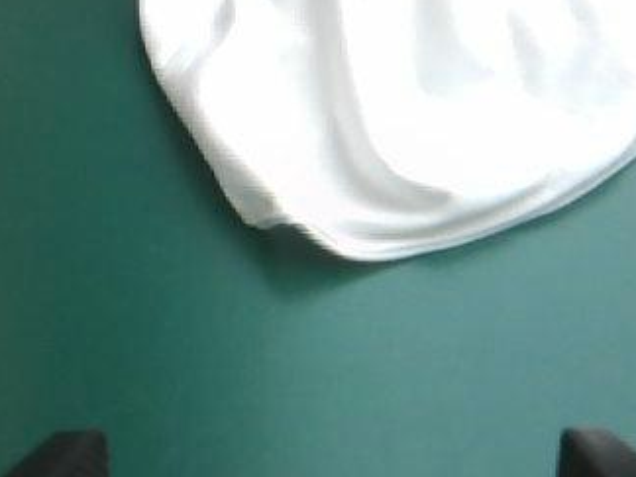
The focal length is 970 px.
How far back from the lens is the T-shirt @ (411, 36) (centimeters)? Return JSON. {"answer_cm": 39.8}
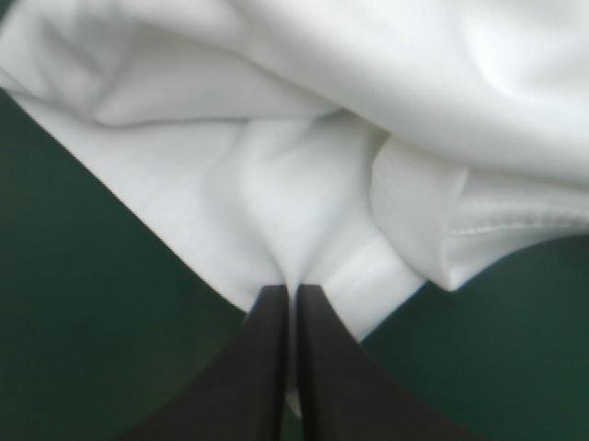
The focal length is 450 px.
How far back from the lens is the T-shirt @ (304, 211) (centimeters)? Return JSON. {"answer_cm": 13.6}
